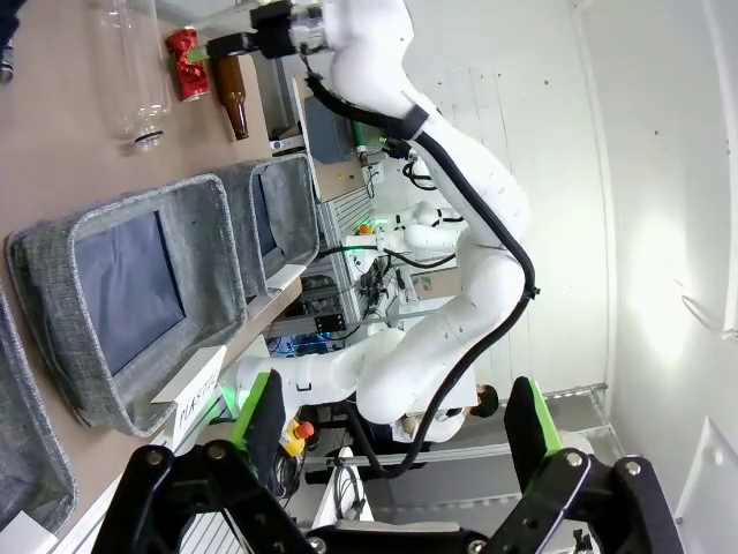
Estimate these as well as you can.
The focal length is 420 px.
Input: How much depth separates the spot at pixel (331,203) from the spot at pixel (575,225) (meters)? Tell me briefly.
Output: About 1.14 m further away.
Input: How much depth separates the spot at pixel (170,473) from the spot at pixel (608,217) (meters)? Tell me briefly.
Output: About 2.85 m further away.
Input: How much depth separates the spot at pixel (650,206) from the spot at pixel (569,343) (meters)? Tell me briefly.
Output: About 1.08 m further away.
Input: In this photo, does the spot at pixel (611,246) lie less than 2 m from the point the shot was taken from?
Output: no
